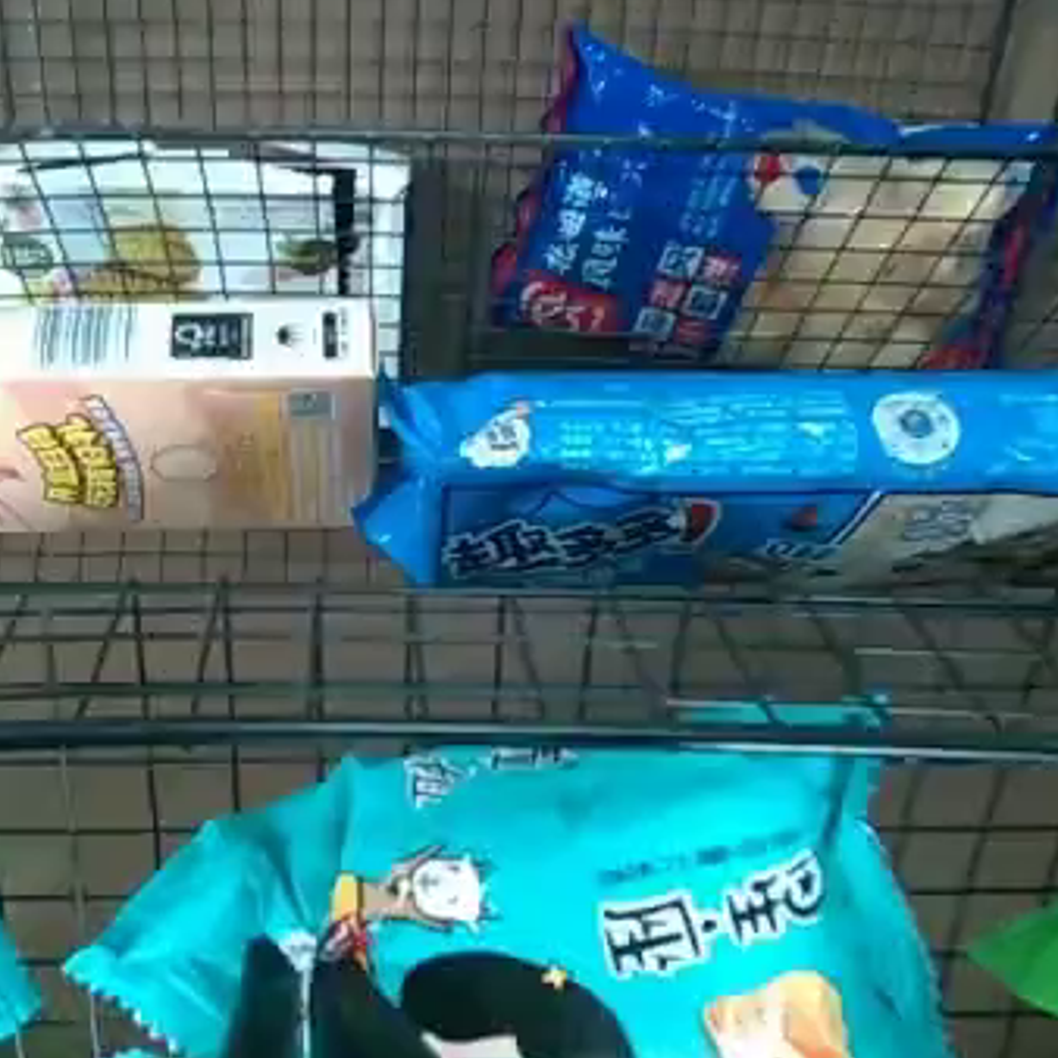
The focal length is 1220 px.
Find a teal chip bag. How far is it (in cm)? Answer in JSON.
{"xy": [624, 921], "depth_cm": 15.4}
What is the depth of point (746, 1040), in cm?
15.2
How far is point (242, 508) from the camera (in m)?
0.36
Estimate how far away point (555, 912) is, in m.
0.15
